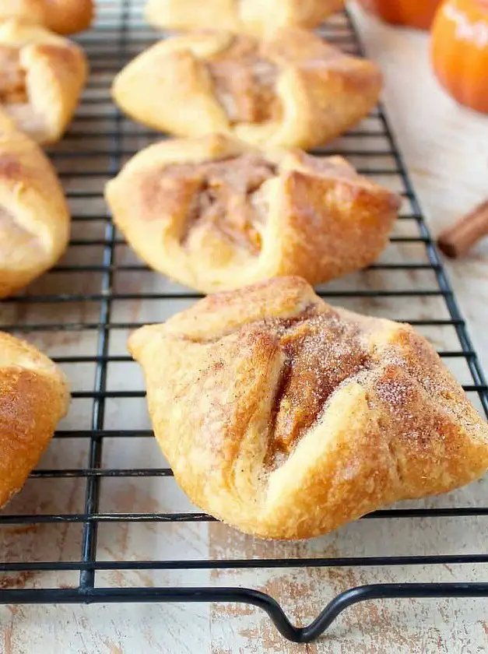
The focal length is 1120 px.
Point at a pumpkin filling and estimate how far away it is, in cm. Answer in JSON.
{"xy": [310, 374], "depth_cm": 30.9}
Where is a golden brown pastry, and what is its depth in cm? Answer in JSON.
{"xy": [248, 212], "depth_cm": 37.5}
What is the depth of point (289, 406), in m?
0.304
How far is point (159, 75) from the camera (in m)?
0.433
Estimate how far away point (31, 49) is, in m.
0.436
